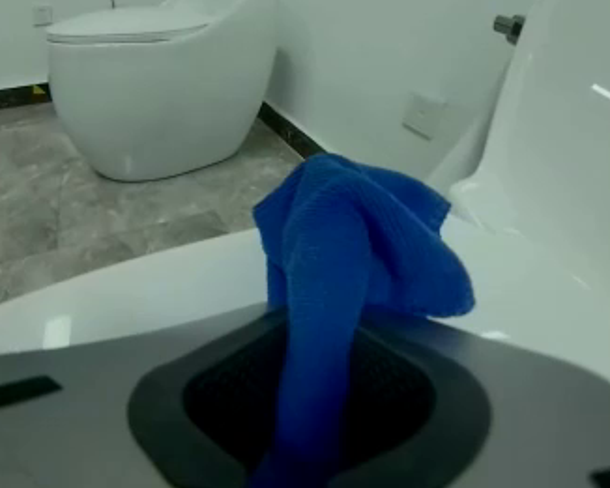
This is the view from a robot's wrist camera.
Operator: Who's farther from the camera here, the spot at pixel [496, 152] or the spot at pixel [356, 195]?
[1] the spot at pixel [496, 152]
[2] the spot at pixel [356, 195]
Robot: [1] the spot at pixel [496, 152]
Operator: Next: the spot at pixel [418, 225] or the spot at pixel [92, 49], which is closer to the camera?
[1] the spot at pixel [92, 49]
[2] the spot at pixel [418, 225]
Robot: [2] the spot at pixel [418, 225]
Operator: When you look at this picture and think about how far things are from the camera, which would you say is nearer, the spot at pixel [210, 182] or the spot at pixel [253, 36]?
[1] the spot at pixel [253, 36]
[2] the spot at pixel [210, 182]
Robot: [1] the spot at pixel [253, 36]
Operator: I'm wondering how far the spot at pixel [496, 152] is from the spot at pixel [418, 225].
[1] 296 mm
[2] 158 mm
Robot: [2] 158 mm
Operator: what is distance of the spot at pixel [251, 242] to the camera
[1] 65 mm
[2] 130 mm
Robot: [2] 130 mm
